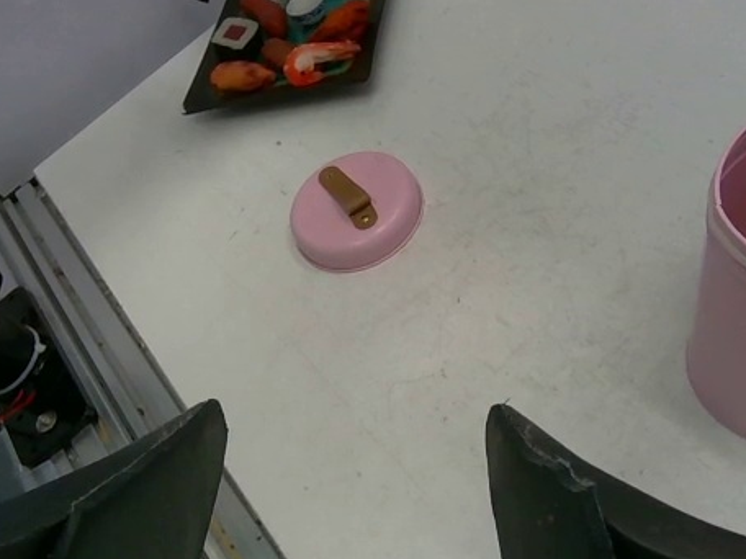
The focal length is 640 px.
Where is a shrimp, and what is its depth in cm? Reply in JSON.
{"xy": [306, 58], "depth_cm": 60.0}
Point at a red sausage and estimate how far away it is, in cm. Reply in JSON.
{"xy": [256, 2], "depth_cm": 67.5}
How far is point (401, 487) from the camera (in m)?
0.404
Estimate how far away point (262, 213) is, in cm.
56.9
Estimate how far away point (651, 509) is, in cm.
8.7
